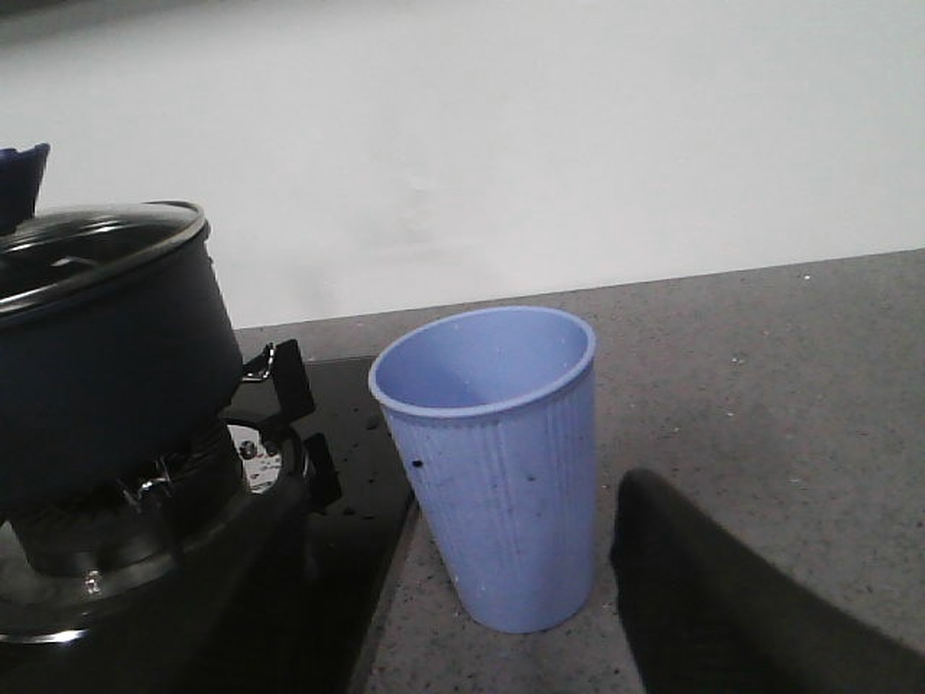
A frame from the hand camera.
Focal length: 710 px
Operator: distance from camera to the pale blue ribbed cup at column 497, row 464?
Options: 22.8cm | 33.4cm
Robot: 22.8cm
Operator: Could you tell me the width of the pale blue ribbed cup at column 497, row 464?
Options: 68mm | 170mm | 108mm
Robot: 68mm
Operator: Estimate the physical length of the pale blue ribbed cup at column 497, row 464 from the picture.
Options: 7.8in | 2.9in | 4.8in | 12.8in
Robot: 4.8in
